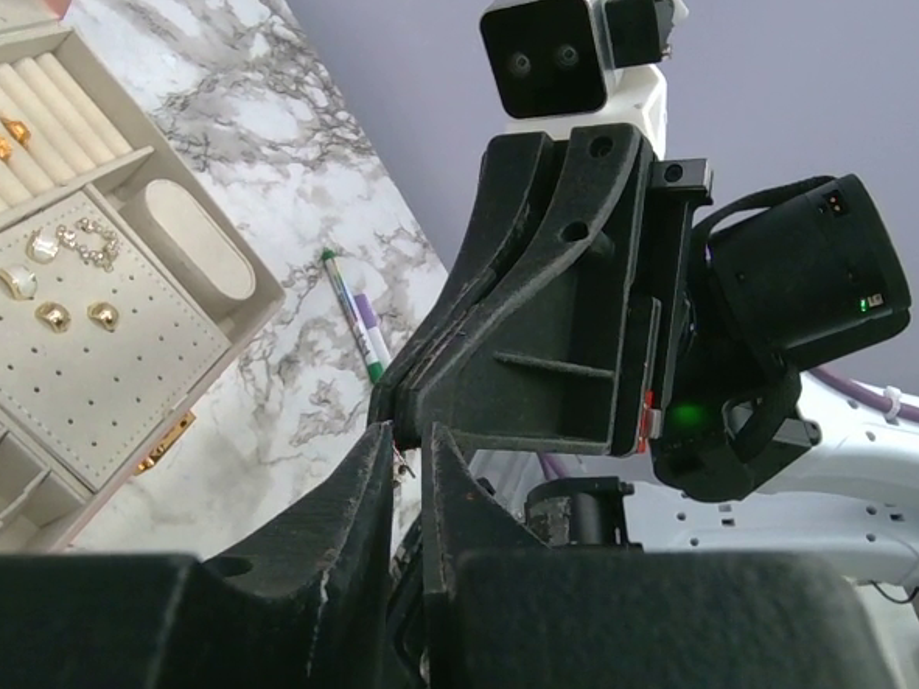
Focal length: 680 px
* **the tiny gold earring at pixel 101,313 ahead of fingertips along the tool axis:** 11.3 centimetres.
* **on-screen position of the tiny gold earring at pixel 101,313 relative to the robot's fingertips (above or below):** Above.
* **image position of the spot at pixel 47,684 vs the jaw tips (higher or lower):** Lower.
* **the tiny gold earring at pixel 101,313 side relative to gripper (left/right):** Left.
